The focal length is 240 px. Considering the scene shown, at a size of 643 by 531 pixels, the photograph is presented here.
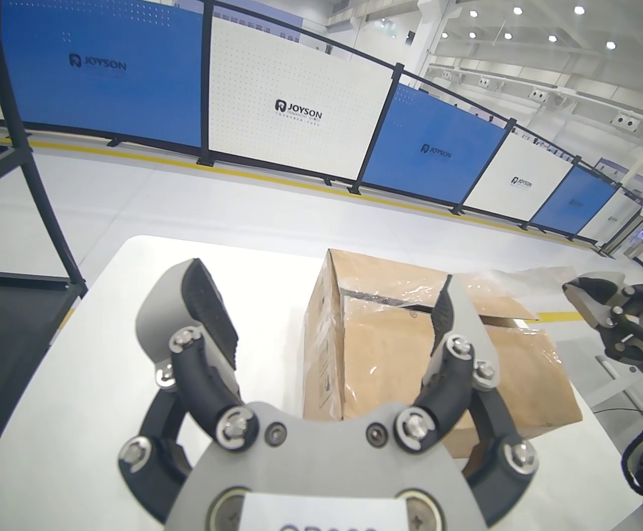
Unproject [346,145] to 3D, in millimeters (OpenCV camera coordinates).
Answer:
(181, -1173, 2314)

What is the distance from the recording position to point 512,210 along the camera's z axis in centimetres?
326.8

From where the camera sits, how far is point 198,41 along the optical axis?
158.5 cm

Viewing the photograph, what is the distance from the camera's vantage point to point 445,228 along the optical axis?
103.52 inches

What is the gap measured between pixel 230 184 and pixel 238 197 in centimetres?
21.9

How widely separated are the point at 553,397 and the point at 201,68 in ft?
8.144

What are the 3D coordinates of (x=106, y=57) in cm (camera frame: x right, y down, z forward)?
(-157.0, -147.4, 152.0)

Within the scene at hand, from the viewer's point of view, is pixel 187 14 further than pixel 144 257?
Yes

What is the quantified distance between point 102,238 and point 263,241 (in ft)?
2.845

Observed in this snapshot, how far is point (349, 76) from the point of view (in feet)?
6.379

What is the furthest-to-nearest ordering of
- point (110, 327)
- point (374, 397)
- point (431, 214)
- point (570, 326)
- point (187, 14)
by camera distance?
point (431, 214)
point (570, 326)
point (187, 14)
point (110, 327)
point (374, 397)

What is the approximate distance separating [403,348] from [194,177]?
86.69 inches

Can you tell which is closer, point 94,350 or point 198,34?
point 94,350

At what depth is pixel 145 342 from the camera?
0.237 ft

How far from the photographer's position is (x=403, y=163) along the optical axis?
255.2 cm

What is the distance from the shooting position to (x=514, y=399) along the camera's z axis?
0.252m

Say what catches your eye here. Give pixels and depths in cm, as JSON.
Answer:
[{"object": "box", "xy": [382, 347], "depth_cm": 24.2}]

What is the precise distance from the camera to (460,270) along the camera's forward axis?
6.716 feet
